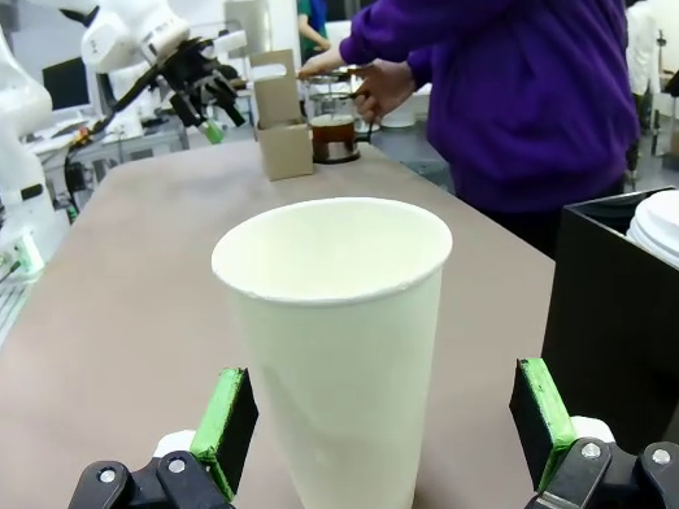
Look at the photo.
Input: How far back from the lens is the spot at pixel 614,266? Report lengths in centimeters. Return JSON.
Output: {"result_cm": 21.1}
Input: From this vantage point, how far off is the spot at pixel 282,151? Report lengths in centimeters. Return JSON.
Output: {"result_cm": 80.3}
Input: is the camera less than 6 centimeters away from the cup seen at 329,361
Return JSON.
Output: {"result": false}
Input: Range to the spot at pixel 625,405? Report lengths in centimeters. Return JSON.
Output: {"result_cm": 21.7}
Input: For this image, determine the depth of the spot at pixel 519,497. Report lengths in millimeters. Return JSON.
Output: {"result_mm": 233}
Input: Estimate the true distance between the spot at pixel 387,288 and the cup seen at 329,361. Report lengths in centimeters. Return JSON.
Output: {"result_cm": 3.1}
